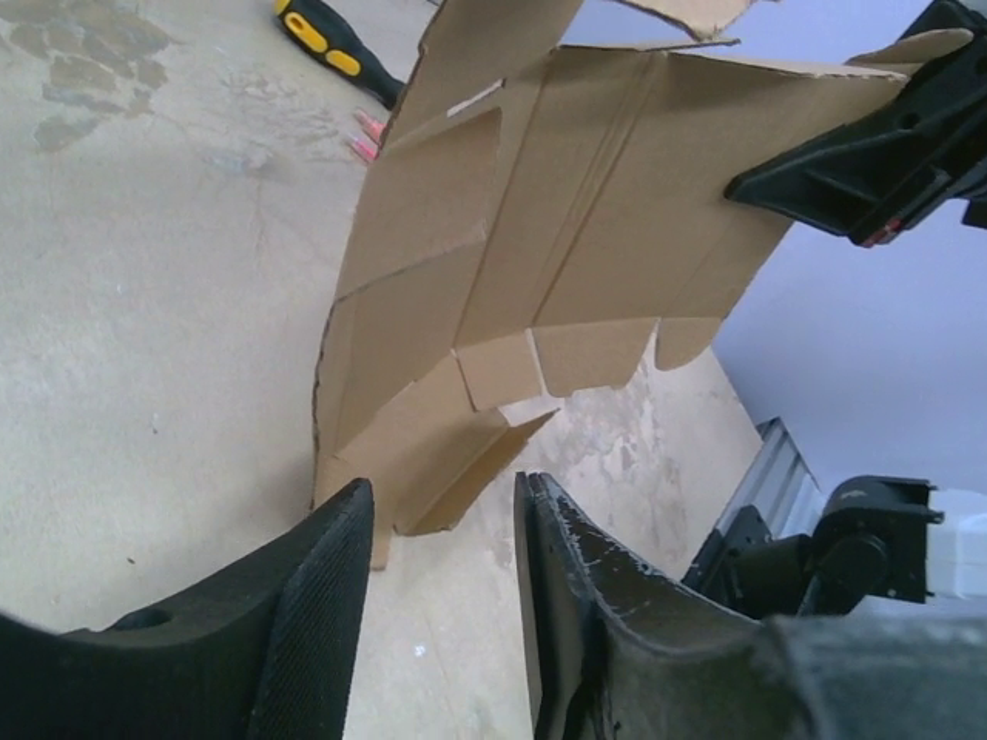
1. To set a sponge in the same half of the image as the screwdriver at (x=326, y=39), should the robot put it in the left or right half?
left
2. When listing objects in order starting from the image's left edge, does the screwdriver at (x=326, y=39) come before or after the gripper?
before
